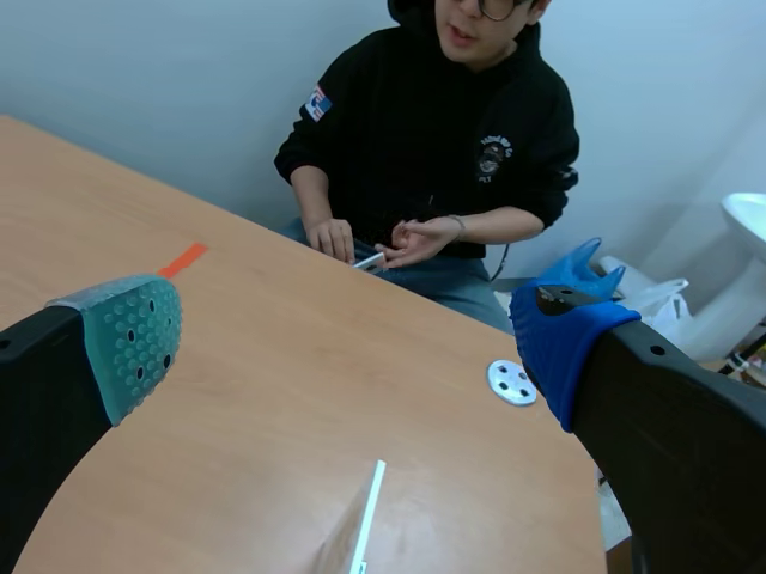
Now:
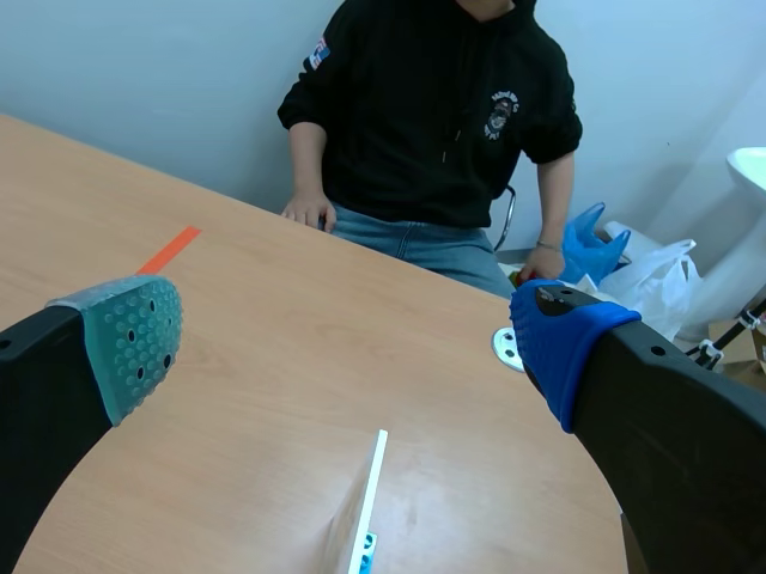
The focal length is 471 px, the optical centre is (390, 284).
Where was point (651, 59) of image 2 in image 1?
[651, 102]
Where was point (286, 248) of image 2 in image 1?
[289, 269]
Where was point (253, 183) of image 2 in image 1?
[257, 200]
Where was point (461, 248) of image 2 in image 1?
[458, 276]
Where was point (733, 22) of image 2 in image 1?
[729, 73]
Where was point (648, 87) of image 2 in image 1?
[646, 129]
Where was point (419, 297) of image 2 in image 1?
[417, 324]
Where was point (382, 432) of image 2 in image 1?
[380, 463]
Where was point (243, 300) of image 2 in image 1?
[245, 319]
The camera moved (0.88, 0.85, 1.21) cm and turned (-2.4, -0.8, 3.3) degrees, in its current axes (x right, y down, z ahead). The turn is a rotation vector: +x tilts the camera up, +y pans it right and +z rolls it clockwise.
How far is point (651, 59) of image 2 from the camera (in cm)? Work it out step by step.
Match in image 1: (651, 102)
Lens distortion: small
With the camera's turn undone = (651, 102) rotated by (2.4, 0.8, -3.3) degrees = (653, 62)
Parallax in y = 62 − 59 = 3 px, too small to triangulate
Depth by eye ≈ 157.2 cm
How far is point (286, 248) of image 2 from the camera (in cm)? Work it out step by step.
Match in image 1: (289, 269)
Lens distortion: small
With the camera's turn undone = (289, 269) rotated by (2.4, 0.8, -3.3) degrees = (294, 255)
Parallax in x = 294 − 286 = 8 px, too small to triangulate
Depth by eye ≈ 64.7 cm
